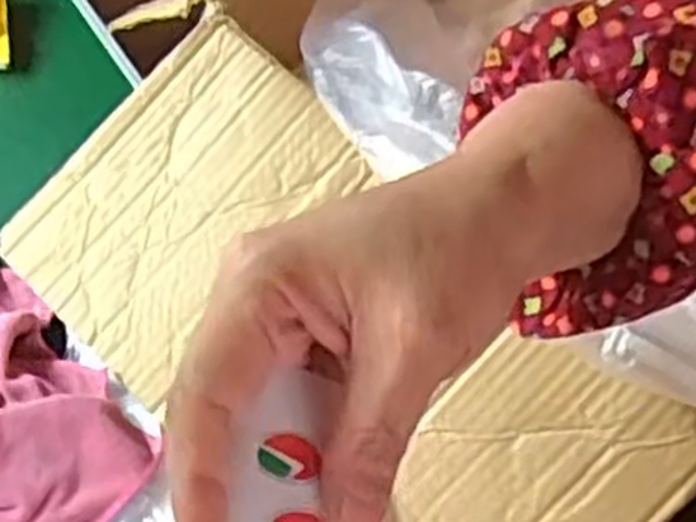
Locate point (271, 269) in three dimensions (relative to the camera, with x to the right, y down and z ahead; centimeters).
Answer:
(-2.1, 0.2, 29.1)

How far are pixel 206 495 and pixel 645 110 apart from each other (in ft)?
0.583

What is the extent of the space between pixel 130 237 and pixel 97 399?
0.386 ft

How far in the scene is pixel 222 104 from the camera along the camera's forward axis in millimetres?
720

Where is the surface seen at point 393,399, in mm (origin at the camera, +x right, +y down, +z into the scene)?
(12, 38, 288)

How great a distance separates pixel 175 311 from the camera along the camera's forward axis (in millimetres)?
691

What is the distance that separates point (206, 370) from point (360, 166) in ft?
1.333

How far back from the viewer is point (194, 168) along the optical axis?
0.714 meters

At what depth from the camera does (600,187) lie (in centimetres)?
33.9

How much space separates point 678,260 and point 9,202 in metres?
0.570

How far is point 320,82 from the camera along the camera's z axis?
0.698 metres

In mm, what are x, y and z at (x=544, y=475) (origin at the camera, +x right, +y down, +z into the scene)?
(109, 122, 607)

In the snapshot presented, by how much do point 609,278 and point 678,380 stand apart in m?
0.219

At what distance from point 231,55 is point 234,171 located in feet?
0.272

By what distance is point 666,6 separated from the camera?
0.355 m

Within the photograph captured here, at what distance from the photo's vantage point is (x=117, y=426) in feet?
2.131

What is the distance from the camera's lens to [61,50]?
910 mm

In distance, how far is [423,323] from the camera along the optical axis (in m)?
0.289
